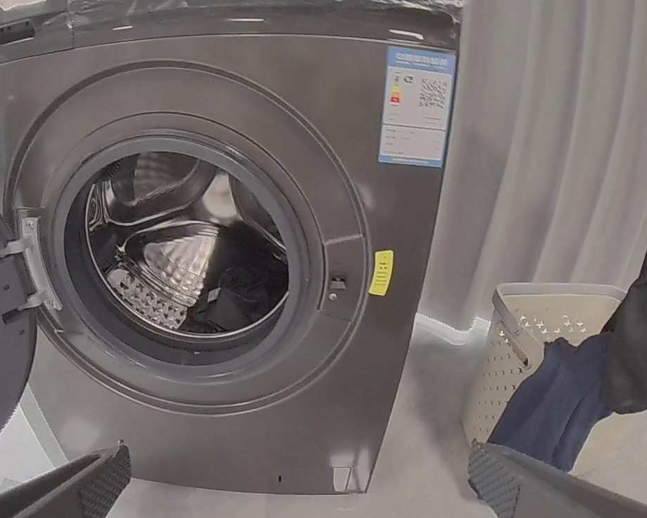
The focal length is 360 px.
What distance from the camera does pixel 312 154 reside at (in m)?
0.35

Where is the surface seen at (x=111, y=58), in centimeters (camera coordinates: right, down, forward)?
(-20.3, -19.9, 29.1)

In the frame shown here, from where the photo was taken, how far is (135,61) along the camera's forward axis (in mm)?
296

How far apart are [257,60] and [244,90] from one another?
0.03 m

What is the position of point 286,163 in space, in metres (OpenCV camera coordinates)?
(-0.037, -0.097, 0.360)

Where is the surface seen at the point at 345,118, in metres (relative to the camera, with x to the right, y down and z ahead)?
(0.022, -0.134, 0.335)

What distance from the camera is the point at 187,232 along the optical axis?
691 millimetres

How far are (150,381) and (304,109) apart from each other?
42.2cm

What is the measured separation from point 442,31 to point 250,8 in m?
0.18

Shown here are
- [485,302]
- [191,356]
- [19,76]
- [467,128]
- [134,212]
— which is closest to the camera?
[19,76]

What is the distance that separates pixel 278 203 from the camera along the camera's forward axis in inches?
14.55

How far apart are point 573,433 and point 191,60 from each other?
69.0 centimetres

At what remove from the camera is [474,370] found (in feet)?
3.23

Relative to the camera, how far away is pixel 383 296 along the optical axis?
0.42m

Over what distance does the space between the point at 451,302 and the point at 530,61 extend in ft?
2.39

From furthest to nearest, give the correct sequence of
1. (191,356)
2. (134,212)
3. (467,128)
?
(467,128)
(134,212)
(191,356)

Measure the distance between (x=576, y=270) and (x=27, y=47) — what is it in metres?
1.42

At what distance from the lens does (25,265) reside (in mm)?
385

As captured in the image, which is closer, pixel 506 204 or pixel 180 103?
pixel 180 103

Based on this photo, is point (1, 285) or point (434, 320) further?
point (434, 320)

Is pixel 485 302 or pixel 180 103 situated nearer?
pixel 180 103

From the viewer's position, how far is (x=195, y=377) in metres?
0.47

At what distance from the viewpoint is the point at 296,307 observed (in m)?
0.43
